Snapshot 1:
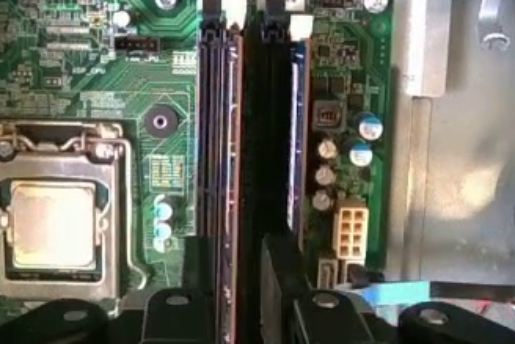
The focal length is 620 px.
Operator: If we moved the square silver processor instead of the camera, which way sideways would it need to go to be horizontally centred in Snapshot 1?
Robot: Right.
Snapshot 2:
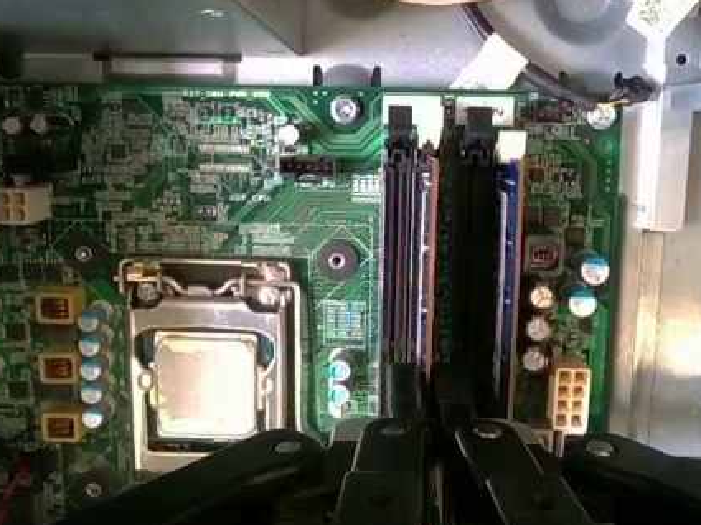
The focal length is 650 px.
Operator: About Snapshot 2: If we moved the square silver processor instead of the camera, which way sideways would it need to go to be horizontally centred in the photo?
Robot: Right.
